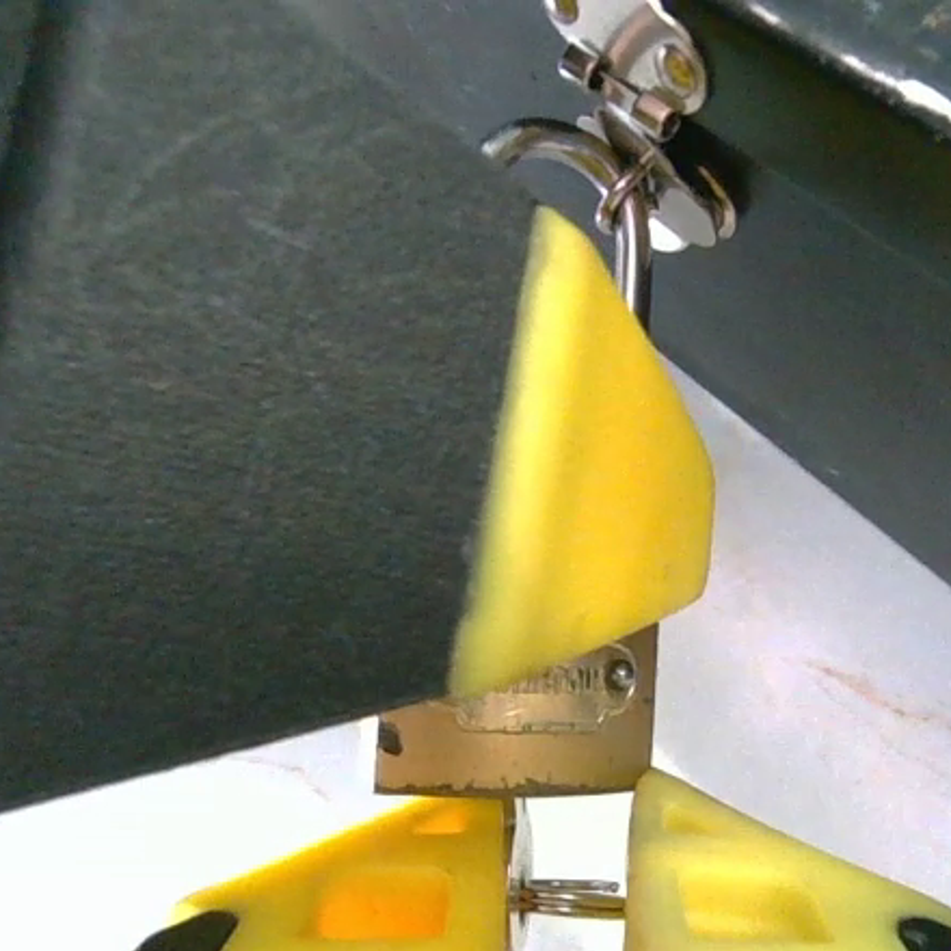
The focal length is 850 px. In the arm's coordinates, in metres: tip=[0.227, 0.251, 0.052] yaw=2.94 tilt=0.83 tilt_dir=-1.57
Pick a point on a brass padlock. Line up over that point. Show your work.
Brass padlock: pixel (517, 742)
Going straight down, the gripper lands at: (567, 822)
Offset right in the picture ~ 0.000 m
Offset up in the picture ~ 0.007 m
Picture right, in the arm's axes = (cos(yaw), sin(yaw)) = (cos(2.94), sin(2.94)) = (-0.980, 0.200)
Picture up, in the arm's axes = (-sin(yaw), cos(yaw)) = (-0.200, -0.980)
Move = offset right * picture right + offset up * picture up = 0.000 * (-0.980, 0.200) + 0.007 * (-0.200, -0.980) = (-0.001, -0.007) m
Target = tip + move = (0.227, 0.251) + (-0.001, -0.007) = (0.226, 0.244) m
Length of the move = sqrt((-0.001)**2 + (-0.007)**2) = 0.007 m
Lined up to begin with (within 0.02 m)? 0.007 < 0.02, so yes
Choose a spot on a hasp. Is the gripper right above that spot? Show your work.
Hasp: pixel (625, 55)
Going straight down, the gripper lands at: (567, 822)
Offset right in the picture ~ 0.012 m
Offset up in the picture ~ 0.075 m
Picture right, in the arm's axes = (cos(yaw), sin(yaw)) = (cos(2.94), sin(2.94)) = (-0.980, 0.200)
Picture up, in the arm's axes = (-sin(yaw), cos(yaw)) = (-0.200, -0.980)
Move = offset right * picture right + offset up * picture up = 0.012 * (-0.980, 0.200) + 0.075 * (-0.200, -0.980) = (-0.027, -0.071) m
Target = tip + move = (0.227, 0.251) + (-0.027, -0.071) = (0.200, 0.180) m
Length of the move = sqrt((-0.027)**2 + (-0.071)**2) = 0.076 m
Lined up (within 0.02 m)? 0.076 >= 0.02, so no
